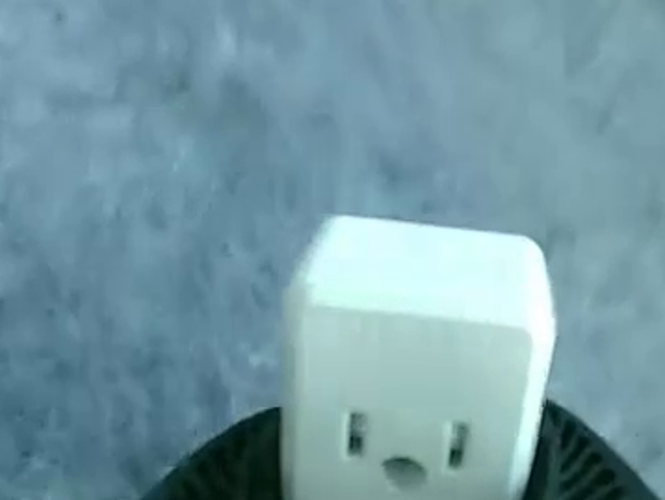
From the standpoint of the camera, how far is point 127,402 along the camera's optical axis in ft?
0.481

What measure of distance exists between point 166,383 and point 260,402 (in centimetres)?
1.7

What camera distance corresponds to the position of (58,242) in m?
0.152

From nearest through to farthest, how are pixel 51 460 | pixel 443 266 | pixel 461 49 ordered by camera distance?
pixel 443 266, pixel 51 460, pixel 461 49

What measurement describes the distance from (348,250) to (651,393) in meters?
0.094

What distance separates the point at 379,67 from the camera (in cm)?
17.6

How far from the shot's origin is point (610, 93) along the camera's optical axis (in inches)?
7.42

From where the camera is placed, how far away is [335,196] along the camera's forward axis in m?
0.165

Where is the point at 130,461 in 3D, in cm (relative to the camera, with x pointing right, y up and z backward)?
(-3.3, -3.5, -14.4)

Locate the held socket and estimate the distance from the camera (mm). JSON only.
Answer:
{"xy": [417, 372], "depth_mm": 100}

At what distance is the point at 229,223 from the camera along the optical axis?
0.523 feet

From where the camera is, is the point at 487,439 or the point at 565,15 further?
the point at 565,15

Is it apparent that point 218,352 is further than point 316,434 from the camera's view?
Yes

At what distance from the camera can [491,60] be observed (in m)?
0.183

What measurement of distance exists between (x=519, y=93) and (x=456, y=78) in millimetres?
15

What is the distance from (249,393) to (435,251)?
5.9cm

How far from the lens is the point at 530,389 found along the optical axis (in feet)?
0.325

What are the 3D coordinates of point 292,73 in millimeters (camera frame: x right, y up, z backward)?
(-8, 36, -171)
